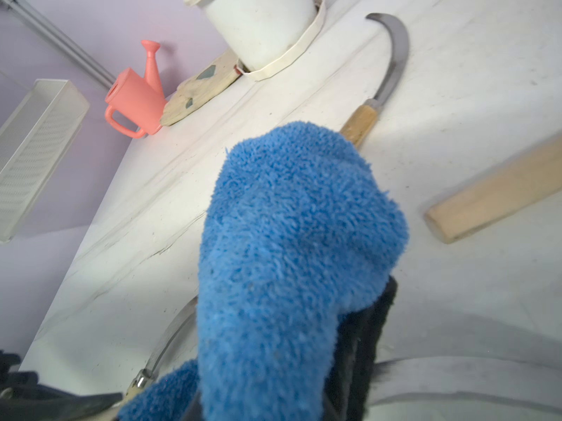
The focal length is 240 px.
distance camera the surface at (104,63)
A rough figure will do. 62 centimeters
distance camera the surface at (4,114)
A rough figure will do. 46 centimeters
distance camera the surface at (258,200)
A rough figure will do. 7 centimeters
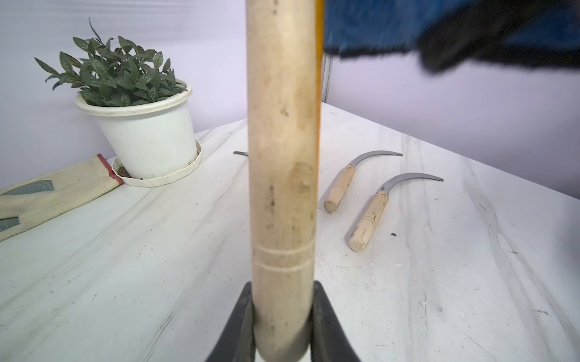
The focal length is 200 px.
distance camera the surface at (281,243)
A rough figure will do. 6 centimeters
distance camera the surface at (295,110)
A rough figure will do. 6 centimeters
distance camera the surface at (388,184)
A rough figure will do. 40 centimeters
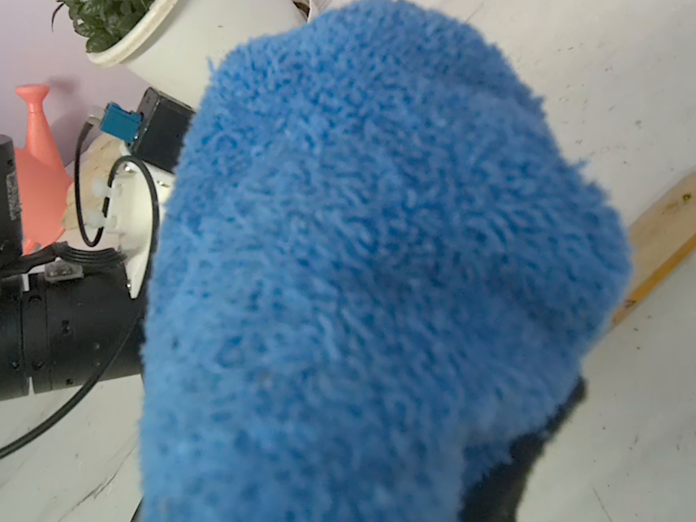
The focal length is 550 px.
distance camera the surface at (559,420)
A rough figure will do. 8 centimeters
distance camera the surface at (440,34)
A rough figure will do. 8 centimeters
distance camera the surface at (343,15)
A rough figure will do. 8 centimeters
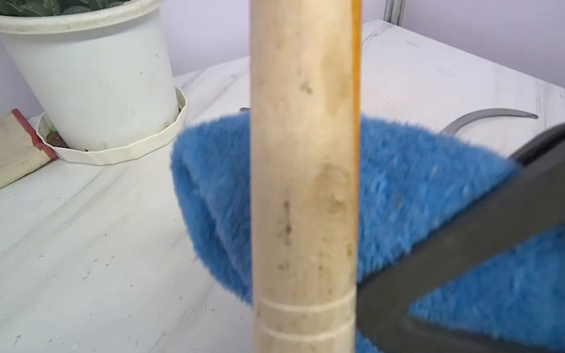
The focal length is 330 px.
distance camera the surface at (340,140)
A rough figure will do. 6 centimeters
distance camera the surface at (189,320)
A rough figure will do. 24 centimeters
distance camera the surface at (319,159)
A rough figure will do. 6 centimeters
